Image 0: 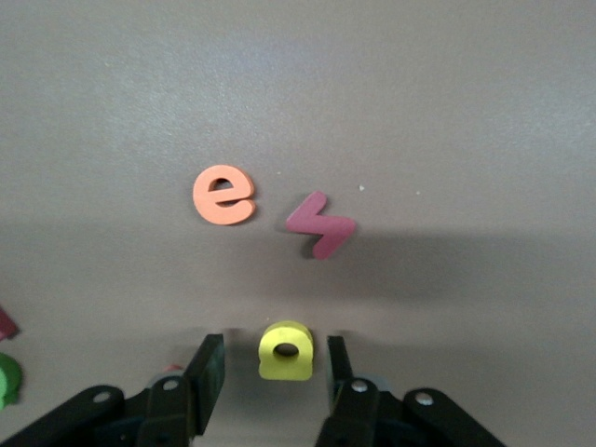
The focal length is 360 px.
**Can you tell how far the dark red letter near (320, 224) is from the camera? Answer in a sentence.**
That's 154 millimeters.

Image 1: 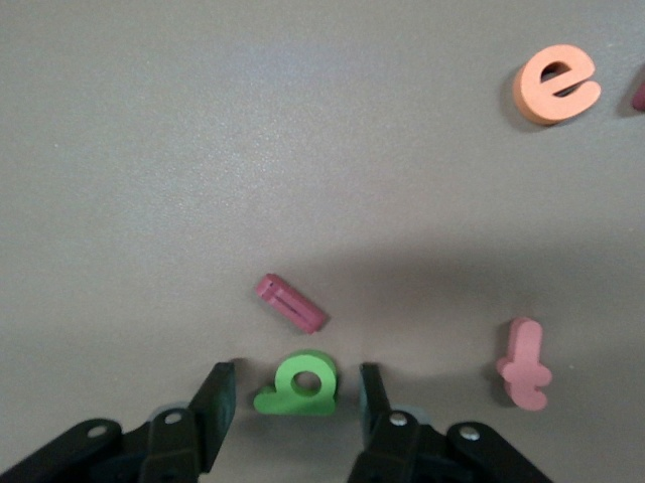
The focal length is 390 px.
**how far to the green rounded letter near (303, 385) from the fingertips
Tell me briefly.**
Looks like 7 millimeters.

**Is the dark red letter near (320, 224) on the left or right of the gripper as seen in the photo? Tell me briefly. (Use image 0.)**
Right, judging by the image.

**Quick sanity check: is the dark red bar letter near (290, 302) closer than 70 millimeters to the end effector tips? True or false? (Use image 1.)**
True.

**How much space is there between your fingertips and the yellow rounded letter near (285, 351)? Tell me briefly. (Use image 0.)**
roughly 6 millimeters

